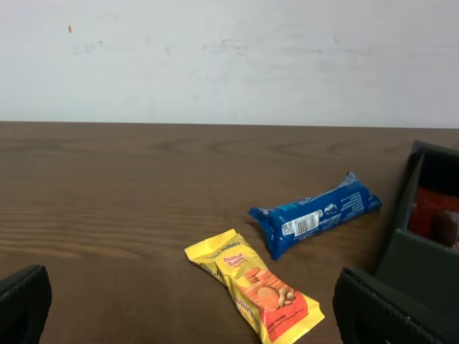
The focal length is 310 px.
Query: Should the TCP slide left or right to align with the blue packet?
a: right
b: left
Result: a
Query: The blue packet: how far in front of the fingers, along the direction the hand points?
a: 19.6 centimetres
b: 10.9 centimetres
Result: a
